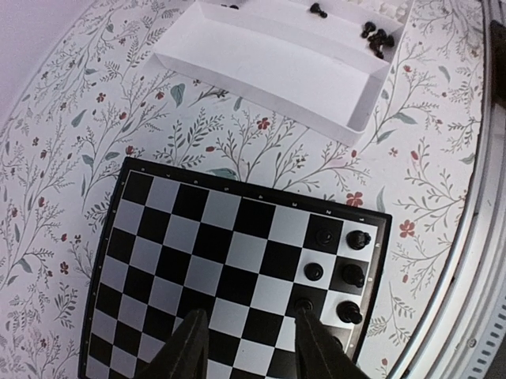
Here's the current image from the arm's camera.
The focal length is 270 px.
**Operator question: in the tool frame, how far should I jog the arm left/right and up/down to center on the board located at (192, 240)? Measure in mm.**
55mm to the left, 64mm down.

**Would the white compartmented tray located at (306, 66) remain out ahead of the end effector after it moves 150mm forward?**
Yes.

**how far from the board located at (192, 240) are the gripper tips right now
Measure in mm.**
161mm.

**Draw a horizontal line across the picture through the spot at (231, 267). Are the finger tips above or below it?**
Below.

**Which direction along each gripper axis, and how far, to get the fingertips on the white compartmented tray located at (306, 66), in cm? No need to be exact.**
6cm to the right, 9cm up, 26cm forward.

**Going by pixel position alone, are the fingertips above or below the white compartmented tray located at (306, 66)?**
Below.

